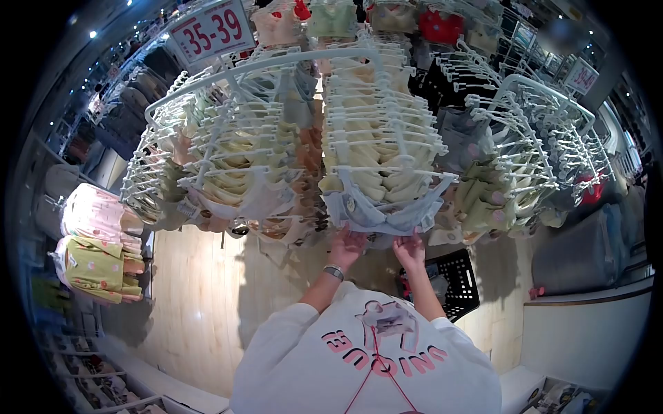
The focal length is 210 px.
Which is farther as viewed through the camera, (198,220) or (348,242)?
(198,220)

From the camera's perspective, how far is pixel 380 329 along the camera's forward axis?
0.331 metres

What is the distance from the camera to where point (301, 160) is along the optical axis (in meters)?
0.920

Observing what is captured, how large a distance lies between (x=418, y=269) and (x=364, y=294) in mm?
174

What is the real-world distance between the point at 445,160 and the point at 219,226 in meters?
1.026

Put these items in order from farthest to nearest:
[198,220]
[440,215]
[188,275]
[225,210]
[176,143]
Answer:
[188,275] → [440,215] → [198,220] → [176,143] → [225,210]

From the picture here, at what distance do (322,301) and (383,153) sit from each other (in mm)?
417

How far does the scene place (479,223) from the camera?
1.733ft

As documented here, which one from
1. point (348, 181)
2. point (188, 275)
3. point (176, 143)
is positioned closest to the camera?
point (348, 181)

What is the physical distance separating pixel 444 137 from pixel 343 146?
381 millimetres

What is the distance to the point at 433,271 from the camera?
1314 mm

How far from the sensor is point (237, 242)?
5.251ft

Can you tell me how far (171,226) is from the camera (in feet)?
1.910

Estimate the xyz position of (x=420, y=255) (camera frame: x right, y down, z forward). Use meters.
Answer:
(0.235, 0.115, 0.550)

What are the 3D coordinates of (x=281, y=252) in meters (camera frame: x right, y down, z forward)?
(-0.413, 0.292, 1.569)

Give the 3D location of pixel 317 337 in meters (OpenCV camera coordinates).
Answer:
(-0.030, 0.199, 0.300)

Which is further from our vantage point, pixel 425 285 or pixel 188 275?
pixel 188 275

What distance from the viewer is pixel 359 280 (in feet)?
4.830

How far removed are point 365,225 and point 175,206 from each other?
60.0cm

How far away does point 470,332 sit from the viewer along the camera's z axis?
121.1 cm

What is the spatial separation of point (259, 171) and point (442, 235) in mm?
725

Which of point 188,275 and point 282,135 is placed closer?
point 282,135

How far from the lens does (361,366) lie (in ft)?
0.777
